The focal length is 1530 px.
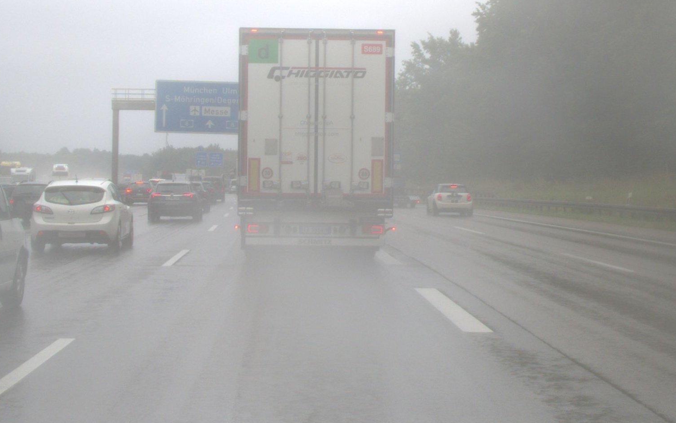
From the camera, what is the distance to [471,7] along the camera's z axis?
82.2 ft

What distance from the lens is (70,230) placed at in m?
29.8

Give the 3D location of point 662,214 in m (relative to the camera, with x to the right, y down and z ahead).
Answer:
(12.90, 0.11, 61.15)

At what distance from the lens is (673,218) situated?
59.4m

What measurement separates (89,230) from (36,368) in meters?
17.8

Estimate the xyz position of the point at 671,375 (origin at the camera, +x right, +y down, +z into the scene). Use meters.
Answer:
(2.67, 1.31, 12.32)

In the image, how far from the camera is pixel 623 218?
64371mm

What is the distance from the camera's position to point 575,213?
244 feet

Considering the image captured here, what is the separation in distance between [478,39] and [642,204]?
39.3m

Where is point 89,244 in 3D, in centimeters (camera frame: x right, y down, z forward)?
(-485, 65, 2985)

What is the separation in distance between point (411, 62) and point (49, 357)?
13523 millimetres

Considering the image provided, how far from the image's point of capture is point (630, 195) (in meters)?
72.3

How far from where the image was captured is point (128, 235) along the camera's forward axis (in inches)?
1185

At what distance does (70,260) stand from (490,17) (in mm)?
9949

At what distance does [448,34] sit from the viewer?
82.8 feet

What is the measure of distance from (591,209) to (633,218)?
12.3 m

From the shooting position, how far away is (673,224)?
56409mm

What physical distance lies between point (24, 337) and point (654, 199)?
55.2 meters
